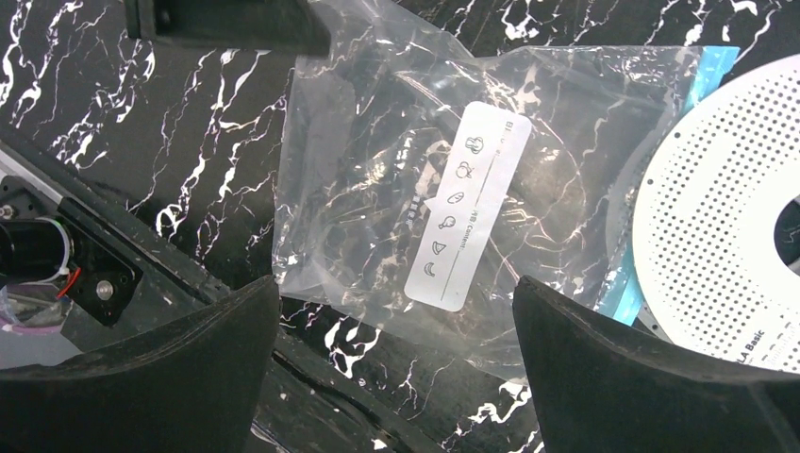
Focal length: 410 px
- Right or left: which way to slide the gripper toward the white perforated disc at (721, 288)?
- Right.
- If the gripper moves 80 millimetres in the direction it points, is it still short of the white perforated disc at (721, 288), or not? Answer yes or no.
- No.
